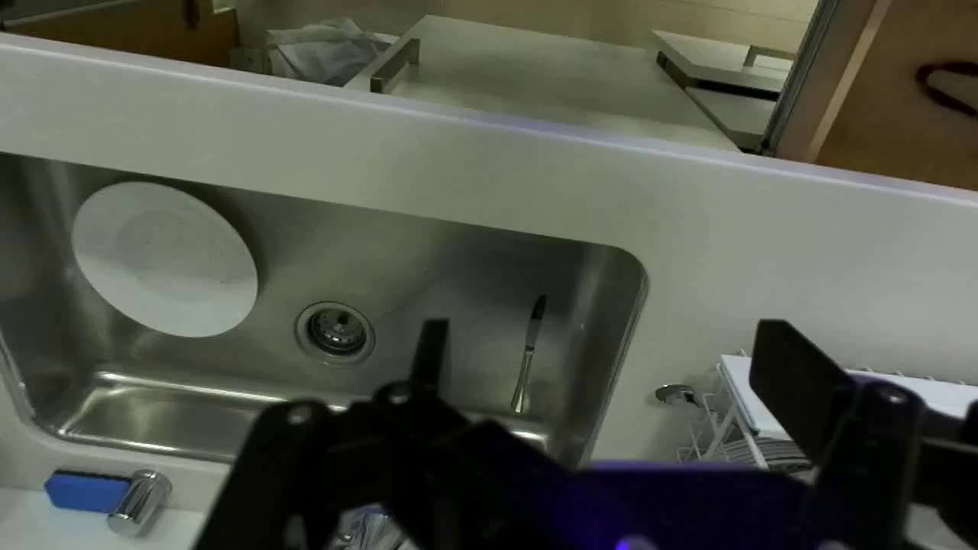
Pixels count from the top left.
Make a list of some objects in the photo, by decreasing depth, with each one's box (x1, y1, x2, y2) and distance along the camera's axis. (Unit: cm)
white drawer: [346, 15, 736, 150]; 111.3 cm
chrome faucet: [511, 295, 547, 414]; 85.9 cm
metal sink drain: [295, 302, 375, 364]; 81.4 cm
stainless steel sink: [0, 156, 646, 464]; 78.1 cm
blue sponge: [44, 471, 131, 514]; 75.1 cm
white plate: [73, 182, 257, 337]; 73.2 cm
chrome faucet: [107, 470, 172, 538]; 72.9 cm
white dish rack: [676, 352, 978, 474]; 59.2 cm

